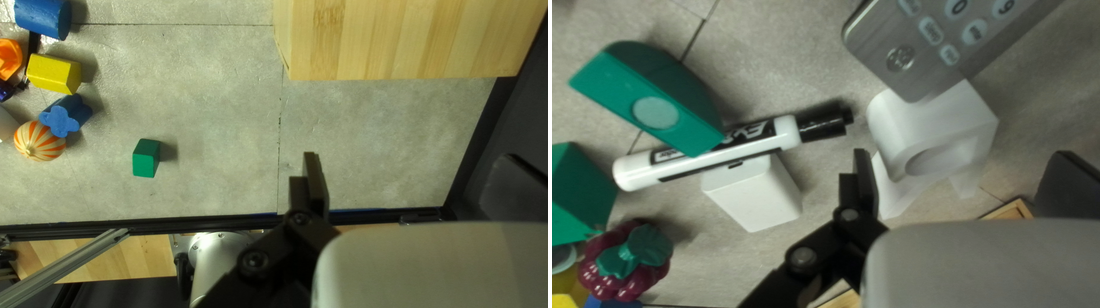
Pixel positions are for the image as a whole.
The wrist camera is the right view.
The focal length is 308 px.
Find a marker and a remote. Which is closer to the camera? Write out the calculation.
Marker: pixel (789, 132), depth ≈ 15.0 cm
Remote: pixel (906, 57), depth ≈ 11.4 cm
Comparison: 11.4 < 15.0
Answer: remote
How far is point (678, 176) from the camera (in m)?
0.156
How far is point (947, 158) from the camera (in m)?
0.156
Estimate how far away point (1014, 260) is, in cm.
7.5
